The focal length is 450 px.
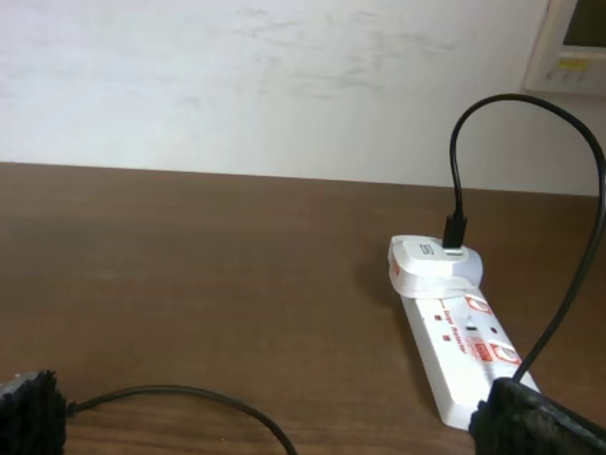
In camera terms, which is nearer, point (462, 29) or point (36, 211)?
point (36, 211)

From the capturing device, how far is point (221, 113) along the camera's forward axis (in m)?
0.577

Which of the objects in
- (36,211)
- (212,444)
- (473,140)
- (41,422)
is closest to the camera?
(41,422)

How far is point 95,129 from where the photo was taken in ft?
1.893

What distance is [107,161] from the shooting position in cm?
59.9

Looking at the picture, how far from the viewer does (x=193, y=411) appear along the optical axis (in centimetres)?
28.2

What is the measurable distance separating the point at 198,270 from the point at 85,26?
33.7 centimetres

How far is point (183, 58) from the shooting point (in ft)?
1.774

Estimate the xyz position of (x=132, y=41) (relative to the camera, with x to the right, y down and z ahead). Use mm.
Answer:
(-207, -225, 528)

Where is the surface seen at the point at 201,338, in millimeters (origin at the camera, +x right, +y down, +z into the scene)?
(-79, 86, 340)

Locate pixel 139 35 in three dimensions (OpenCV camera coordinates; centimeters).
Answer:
(-19.7, -23.1, 52.4)

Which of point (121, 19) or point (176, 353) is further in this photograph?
point (121, 19)

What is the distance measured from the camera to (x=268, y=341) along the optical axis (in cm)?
34.4

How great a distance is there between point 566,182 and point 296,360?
0.519 meters

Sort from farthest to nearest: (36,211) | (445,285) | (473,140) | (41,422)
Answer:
(473,140) → (36,211) → (445,285) → (41,422)

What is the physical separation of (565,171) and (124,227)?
0.588 m

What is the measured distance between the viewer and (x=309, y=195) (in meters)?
0.581

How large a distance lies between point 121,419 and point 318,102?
43.6cm

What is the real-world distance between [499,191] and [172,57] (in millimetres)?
477

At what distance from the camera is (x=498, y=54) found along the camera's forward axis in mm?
559

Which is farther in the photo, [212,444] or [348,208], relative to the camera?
[348,208]

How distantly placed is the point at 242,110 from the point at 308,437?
420 millimetres

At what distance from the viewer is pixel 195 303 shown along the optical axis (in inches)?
14.79
